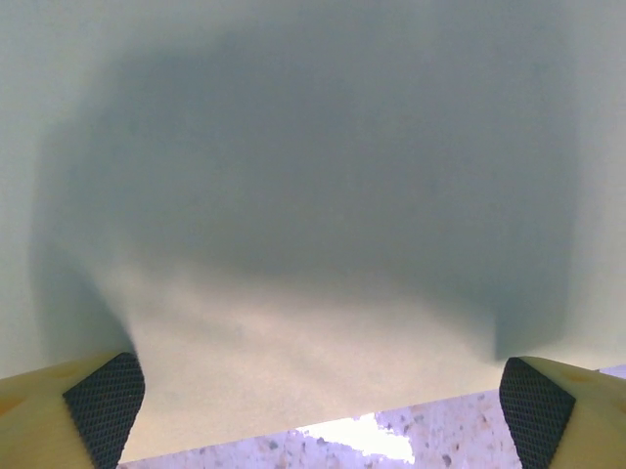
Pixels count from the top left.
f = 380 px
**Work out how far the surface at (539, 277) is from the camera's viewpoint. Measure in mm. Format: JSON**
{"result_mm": 92}

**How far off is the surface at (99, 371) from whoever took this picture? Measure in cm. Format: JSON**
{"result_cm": 7.8}

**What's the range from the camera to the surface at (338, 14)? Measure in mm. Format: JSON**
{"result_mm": 74}

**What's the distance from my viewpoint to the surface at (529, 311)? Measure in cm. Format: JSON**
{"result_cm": 9.4}

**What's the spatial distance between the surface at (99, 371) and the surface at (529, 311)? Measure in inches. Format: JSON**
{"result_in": 3.9}

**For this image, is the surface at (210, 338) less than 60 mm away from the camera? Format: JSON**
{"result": false}

